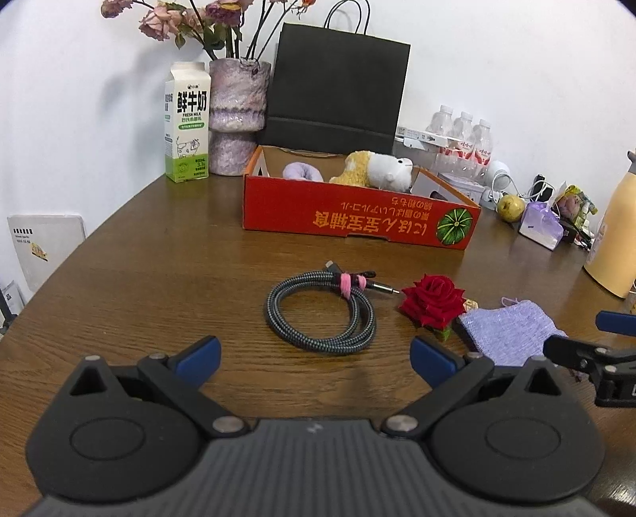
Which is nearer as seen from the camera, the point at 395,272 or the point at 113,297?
the point at 113,297

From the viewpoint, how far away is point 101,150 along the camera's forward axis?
58.8 centimetres

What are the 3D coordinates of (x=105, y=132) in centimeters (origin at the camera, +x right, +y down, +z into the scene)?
(-54.3, -34.2, 56.6)

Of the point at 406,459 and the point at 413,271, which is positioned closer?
the point at 406,459

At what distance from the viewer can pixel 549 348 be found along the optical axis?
14.2cm

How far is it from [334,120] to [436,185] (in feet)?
0.752

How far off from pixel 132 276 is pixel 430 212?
1.185ft

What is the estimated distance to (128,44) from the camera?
0.456 metres

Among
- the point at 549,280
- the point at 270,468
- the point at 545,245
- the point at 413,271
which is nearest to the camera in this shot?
the point at 270,468

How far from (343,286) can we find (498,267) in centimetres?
27.5

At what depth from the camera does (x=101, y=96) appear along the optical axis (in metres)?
0.513

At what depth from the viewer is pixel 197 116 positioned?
1.518 feet

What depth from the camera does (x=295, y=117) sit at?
517 mm

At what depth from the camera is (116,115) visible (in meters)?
0.549

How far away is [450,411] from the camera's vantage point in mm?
65

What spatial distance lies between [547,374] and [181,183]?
0.574 metres

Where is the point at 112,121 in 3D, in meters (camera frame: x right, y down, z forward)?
(-0.517, -0.363, 0.555)
